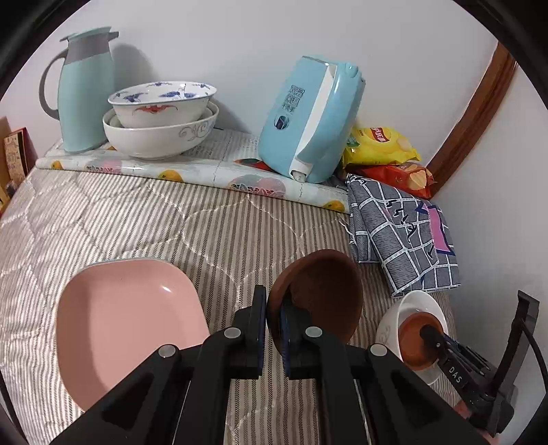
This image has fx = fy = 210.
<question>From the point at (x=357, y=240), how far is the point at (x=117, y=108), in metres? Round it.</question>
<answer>0.39 metres.</answer>
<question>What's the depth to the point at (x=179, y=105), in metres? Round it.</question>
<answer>0.21 metres.</answer>
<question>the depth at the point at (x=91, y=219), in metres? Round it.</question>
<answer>0.20 metres.</answer>
